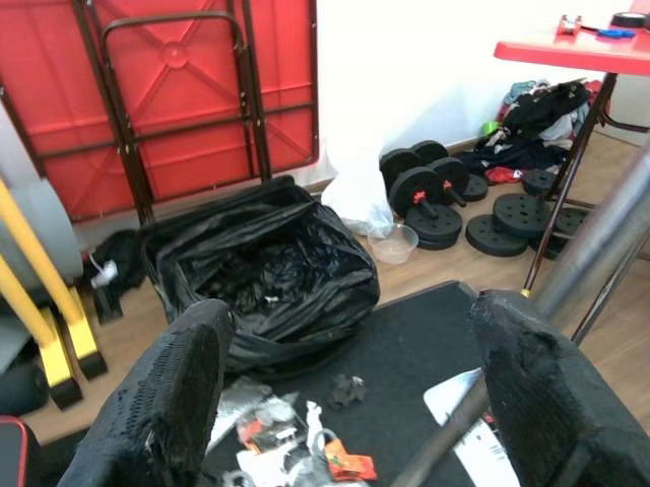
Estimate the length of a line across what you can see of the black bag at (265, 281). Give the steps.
True span ≈ 47.2 cm
Edge pixels: (233, 197), (298, 368)
Span in the image = √((298 - 233)² + (368 - 197)²) = 183 px
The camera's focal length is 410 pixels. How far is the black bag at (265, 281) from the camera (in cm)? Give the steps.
Depth = focal length · true span / span in the image = 410 · 47.2 / 183 = 105.7 cm
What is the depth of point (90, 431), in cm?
6.3
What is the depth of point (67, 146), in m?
1.089
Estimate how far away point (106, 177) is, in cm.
117.6
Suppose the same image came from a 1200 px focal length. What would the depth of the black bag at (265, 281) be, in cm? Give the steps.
Depth = focal length · true span / span in the image = 1200 · 47.2 / 183 = 309.5 cm
